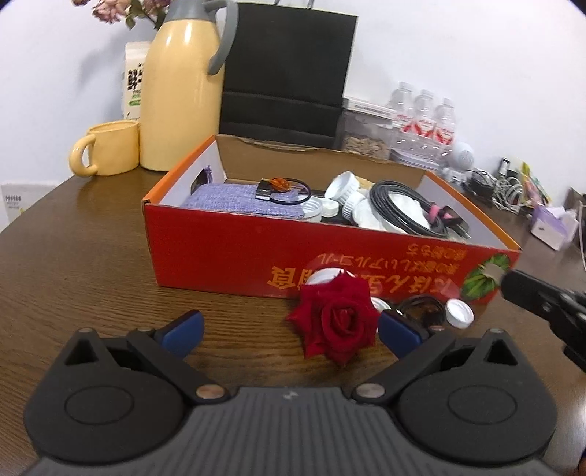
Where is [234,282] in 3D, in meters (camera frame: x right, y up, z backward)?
(-0.041, -0.027, -0.194)

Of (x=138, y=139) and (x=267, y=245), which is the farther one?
(x=138, y=139)

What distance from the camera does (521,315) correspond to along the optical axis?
0.754 ft

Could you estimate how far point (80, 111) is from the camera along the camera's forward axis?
538 millimetres

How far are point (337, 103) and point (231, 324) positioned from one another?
1.534 ft

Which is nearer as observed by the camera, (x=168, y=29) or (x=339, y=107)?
(x=168, y=29)

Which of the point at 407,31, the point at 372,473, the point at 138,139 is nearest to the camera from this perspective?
the point at 372,473

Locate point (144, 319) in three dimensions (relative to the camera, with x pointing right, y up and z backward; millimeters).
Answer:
(-103, -53, -168)

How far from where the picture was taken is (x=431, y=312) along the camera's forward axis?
0.20m

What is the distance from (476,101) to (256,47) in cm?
60.1

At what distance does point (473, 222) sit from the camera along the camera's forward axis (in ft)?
0.91

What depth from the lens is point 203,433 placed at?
0.143ft

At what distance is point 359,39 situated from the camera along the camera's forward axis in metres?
0.50

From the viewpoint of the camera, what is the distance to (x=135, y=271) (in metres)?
0.21

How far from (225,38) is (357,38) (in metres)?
0.37

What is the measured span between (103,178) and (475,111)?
35.20 inches

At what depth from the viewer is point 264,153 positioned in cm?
36.7
